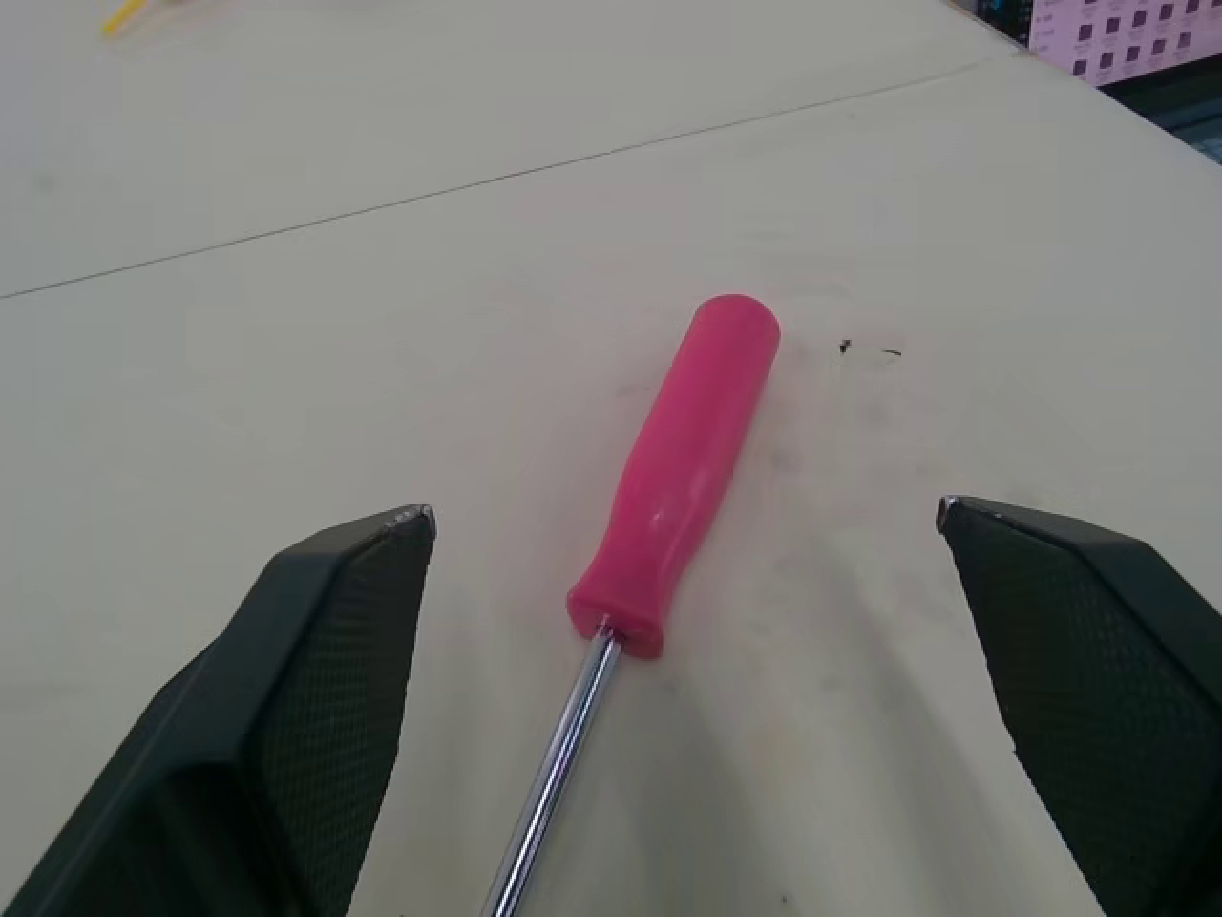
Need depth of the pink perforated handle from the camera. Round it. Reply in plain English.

Its depth is about 6 inches.

